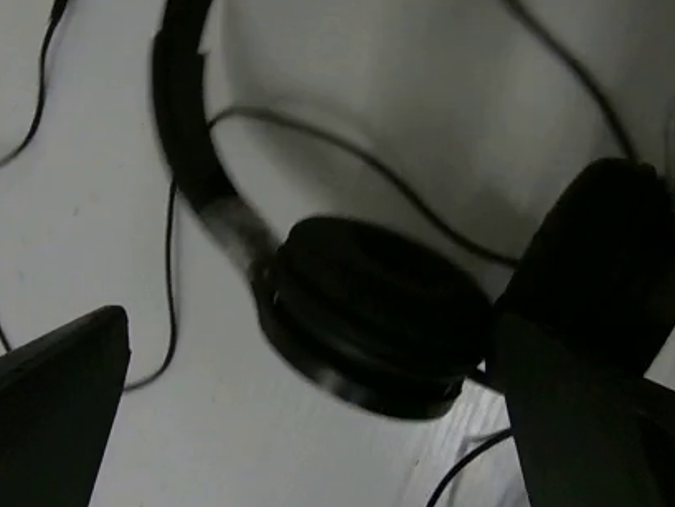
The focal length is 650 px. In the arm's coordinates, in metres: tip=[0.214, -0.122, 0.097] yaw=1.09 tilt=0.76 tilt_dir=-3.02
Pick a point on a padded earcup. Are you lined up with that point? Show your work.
Padded earcup: pixel (382, 301)
Where the gripper would land if it went straight down: (338, 305)
Offset right in the picture ≈ 0.011 m
Offset up in the picture ≈ 0.001 m
Picture right, in the arm's axes = (cos(yaw), sin(yaw)) = (cos(1.09), sin(1.09)) = (0.462, 0.887)
Picture up, in the arm's axes = (-sin(yaw), cos(yaw)) = (-0.887, 0.462)
Move = offset right · picture right + offset up · picture up = 0.011 · (0.462, 0.887) + 0.001 · (-0.887, 0.462) = (0.004, 0.010) m
Goal = tip + move = (0.214, -0.122) + (0.004, 0.010) = (0.218, -0.112) m
Length of the move = √(0.004² + 0.010²) = 0.011 m
Lined up (within 0.02 m)? 0.011 < 0.02, so yes
